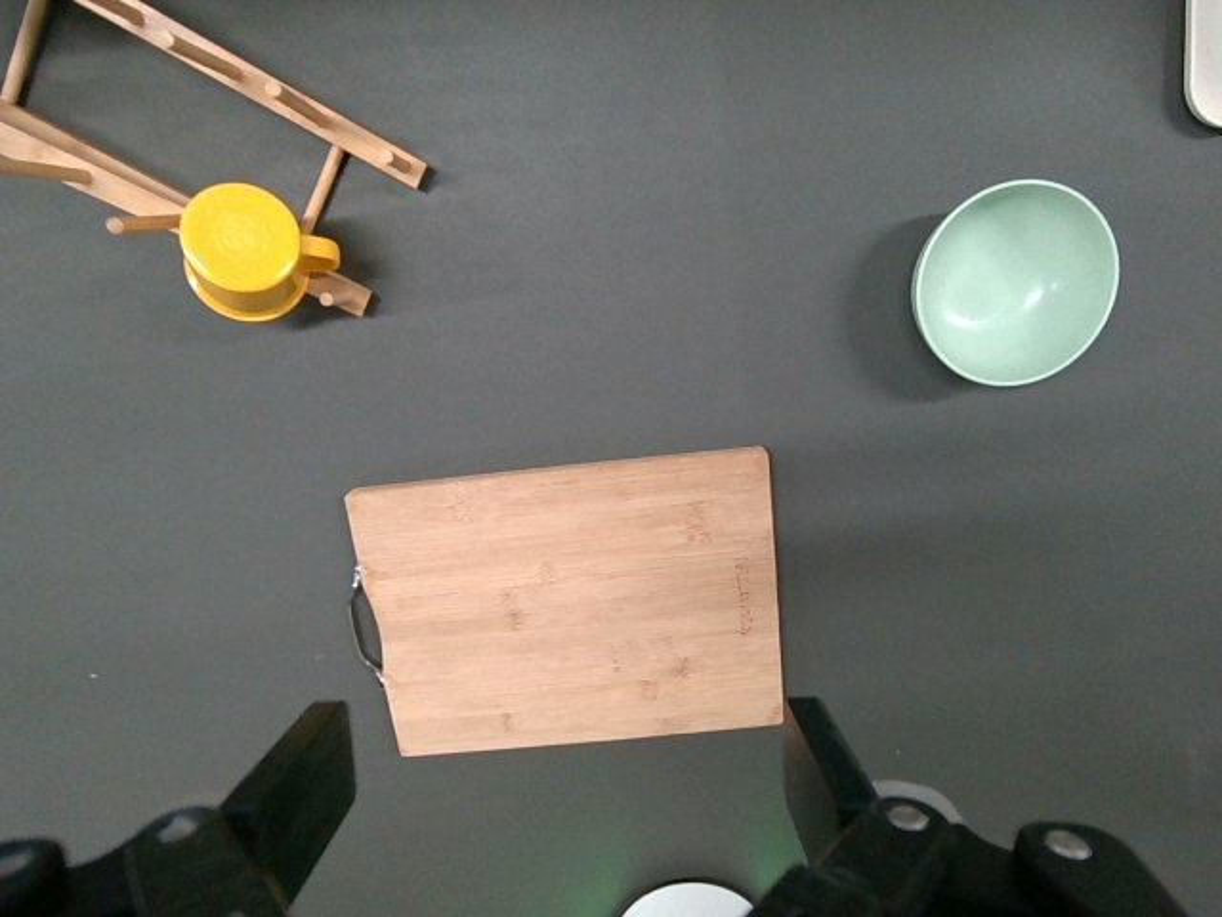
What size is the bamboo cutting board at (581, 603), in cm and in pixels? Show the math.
Actual size ≈ 32.4 cm
Opposite edges: (379, 624), (776, 584)
Apparent size = √((776 - 379)² + (624 - 584)²) = 399 px
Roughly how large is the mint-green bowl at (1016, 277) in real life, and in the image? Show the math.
Actual size ≈ 13.0 cm
Opposite edges: (949, 214), (1083, 348)
Apparent size = √((1083 - 949)² + (348 - 214)²) = 190 px
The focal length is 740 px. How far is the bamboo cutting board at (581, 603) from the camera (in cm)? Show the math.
Depth = focal length × actual size / apparent size = 740 × 32.4 / 399 = 60.1 cm
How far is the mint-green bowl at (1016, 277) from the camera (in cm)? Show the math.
Depth = focal length × actual size / apparent size = 740 × 13.0 / 190 = 50.6 cm
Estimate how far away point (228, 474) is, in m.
0.59
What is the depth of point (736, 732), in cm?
63.9
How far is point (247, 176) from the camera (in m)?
0.53
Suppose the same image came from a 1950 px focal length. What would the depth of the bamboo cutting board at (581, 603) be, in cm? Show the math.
Depth = focal length × actual size / apparent size = 1950 × 32.4 / 399 = 158.3 cm
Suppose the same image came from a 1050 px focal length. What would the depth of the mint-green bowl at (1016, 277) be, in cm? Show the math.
Depth = focal length × actual size / apparent size = 1050 × 13.0 / 190 = 71.8 cm
